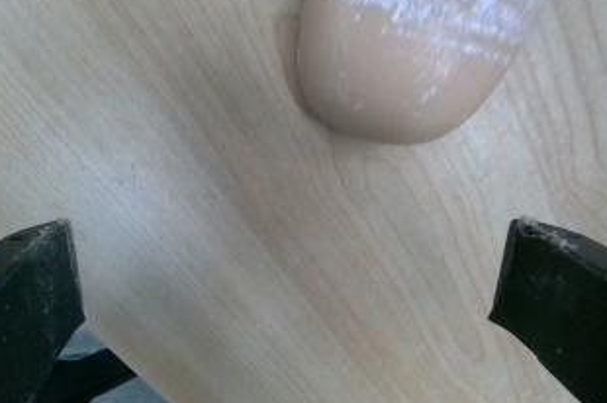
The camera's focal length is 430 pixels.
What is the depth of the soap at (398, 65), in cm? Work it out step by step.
True size ~ 5.3 cm
Edges: (298, 65), (508, 65)
Size in the image = 508 - 298 = 210 px
Distance from the camera = focal length * true size / size in the image = 430 * 5.3 / 210 = 10.9 cm
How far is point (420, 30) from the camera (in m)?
0.099
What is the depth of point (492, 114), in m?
0.133
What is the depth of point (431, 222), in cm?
14.9
